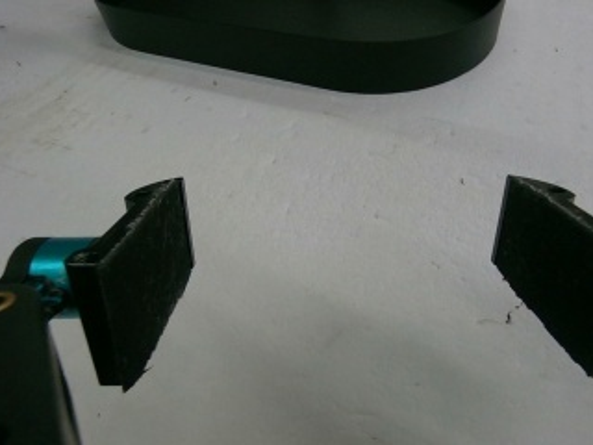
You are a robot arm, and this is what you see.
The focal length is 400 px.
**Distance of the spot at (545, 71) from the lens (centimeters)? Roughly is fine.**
21 centimeters

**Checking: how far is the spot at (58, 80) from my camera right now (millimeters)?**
269 millimeters

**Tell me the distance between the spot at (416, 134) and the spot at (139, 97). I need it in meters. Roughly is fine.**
0.16 meters

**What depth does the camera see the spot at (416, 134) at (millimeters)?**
194 millimeters

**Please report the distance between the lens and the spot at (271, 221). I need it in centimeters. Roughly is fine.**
17 centimeters

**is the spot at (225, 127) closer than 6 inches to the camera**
nope

